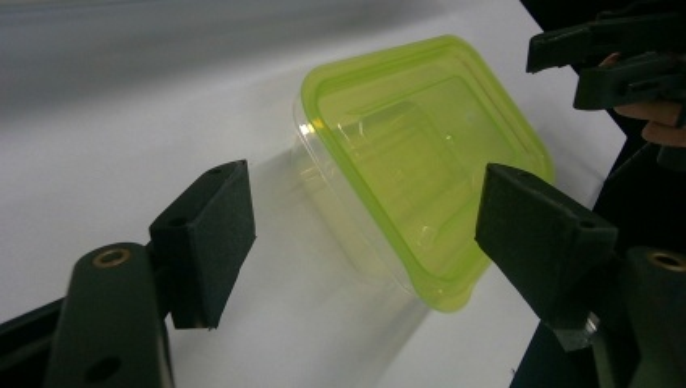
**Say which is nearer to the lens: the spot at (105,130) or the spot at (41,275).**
The spot at (41,275).

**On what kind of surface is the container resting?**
The container is resting on a plain, smooth white surface.

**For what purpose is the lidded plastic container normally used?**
It is normally used for storing food or other small items.

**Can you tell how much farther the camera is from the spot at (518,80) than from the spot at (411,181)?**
About 6.0 inches.

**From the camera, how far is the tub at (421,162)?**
About 8.9 inches.

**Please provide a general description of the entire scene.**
A transparent plastic container with a translucent lime-green lid sits on a plain white surface. Dark gripper jaws extend into view from both sides of the image. In the upper right, another dark mechanical piece and part of a person's fingers are visible against a black background.

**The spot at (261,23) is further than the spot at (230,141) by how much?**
About 1.6 inches.

